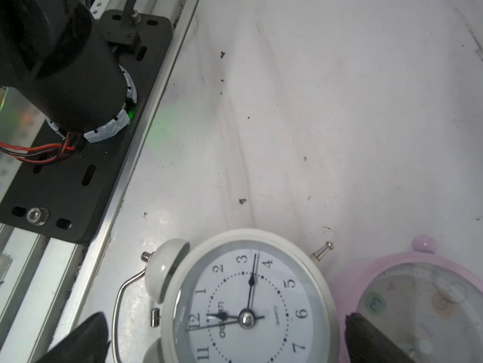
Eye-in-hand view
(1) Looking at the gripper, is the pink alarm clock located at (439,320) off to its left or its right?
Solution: right
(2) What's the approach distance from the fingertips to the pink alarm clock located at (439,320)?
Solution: 2.1 cm
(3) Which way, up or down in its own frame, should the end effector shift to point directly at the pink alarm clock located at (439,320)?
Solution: down
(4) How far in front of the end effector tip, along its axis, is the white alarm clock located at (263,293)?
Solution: 1.5 cm
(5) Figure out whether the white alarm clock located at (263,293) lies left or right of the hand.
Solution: right
